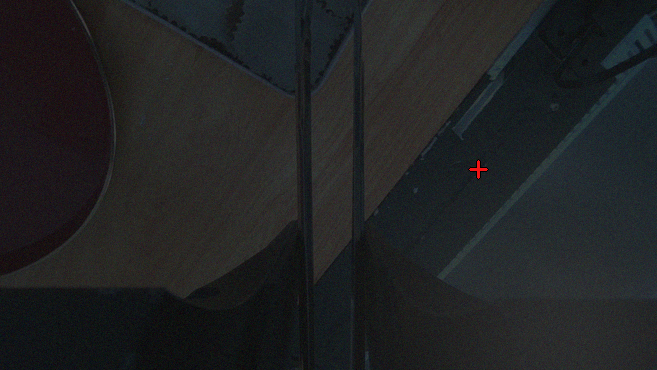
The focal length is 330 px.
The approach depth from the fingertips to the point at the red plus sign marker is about fourteen centimetres.
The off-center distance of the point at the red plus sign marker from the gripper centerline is fourteen centimetres right.
